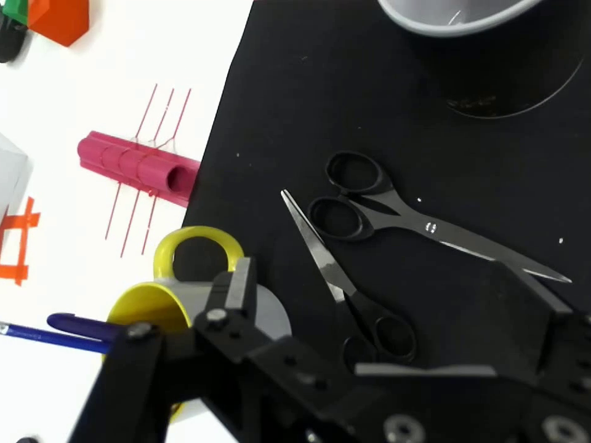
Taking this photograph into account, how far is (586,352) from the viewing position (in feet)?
0.330

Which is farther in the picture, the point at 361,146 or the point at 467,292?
the point at 361,146

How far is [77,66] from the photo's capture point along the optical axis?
21.89 inches

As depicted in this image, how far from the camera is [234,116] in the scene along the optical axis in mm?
382

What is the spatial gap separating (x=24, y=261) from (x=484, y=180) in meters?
0.521

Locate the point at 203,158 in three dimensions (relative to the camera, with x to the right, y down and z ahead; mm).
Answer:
(-81, -55, 393)

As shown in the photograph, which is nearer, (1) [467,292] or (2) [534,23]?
(2) [534,23]

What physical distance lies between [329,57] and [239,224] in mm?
146

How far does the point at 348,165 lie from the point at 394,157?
32 millimetres

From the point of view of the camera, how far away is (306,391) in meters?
0.085

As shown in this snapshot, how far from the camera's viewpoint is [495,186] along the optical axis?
0.861 feet

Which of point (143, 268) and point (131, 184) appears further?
point (131, 184)

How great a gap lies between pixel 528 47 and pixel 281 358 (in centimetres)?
17.7

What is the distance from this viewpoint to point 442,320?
0.266 metres

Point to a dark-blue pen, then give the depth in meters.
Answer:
(84,326), 0.264 meters

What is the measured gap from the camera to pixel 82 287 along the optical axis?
0.466 m

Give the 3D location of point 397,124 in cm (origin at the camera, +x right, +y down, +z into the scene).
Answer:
(6.8, -6.5, 30.1)

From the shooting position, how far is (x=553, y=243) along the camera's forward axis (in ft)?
0.795
